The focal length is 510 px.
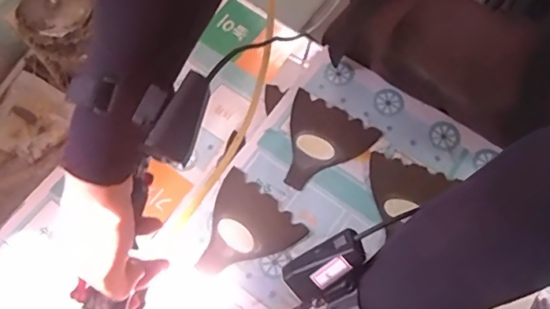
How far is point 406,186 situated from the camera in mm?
636

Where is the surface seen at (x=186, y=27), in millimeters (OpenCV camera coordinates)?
(-70, -100, 401)

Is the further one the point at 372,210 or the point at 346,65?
the point at 346,65

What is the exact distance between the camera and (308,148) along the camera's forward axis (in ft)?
2.148

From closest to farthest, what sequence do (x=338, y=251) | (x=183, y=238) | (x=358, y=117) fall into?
(x=338, y=251)
(x=183, y=238)
(x=358, y=117)

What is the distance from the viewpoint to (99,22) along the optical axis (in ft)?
1.205

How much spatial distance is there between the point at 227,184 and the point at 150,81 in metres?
0.273

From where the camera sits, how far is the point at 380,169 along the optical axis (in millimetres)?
644

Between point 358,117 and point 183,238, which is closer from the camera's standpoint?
point 183,238

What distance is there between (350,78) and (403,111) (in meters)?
0.084

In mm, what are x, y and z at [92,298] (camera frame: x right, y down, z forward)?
(-143, 113, 397)

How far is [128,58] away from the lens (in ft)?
1.210

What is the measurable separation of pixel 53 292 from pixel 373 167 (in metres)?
0.412

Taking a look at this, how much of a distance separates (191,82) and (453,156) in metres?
0.405

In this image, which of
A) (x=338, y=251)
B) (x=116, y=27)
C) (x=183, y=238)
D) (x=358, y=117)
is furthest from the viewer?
(x=358, y=117)

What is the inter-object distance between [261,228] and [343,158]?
5.46 inches

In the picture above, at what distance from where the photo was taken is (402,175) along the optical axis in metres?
0.642

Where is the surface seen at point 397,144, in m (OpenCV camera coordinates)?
(0.160, -0.013, 0.660)

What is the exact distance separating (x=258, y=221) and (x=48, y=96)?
12.90 inches

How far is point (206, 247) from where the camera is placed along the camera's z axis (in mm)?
605

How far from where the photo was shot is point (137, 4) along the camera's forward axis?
0.378 m

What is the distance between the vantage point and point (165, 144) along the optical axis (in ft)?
1.213
